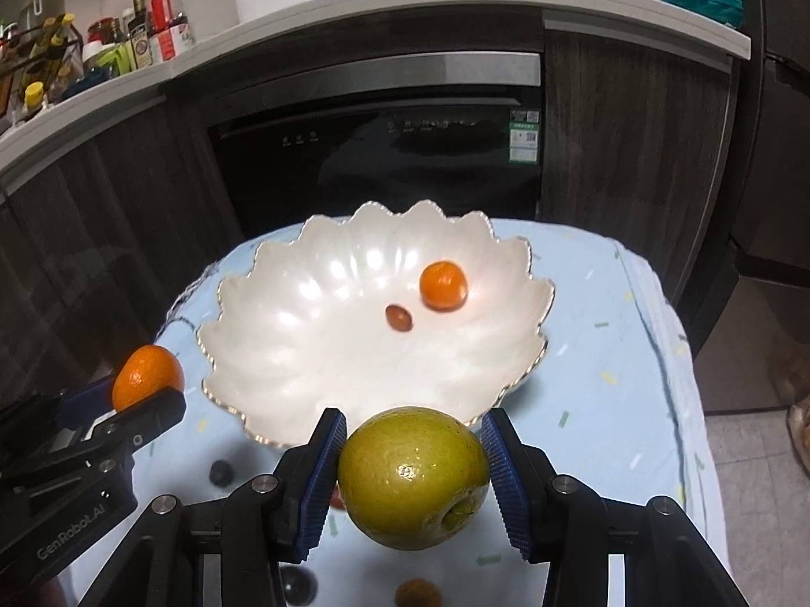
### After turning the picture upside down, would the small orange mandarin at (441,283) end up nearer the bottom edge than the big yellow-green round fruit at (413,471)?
Yes.

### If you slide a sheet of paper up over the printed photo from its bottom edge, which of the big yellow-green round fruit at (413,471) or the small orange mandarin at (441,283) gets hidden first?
The big yellow-green round fruit.

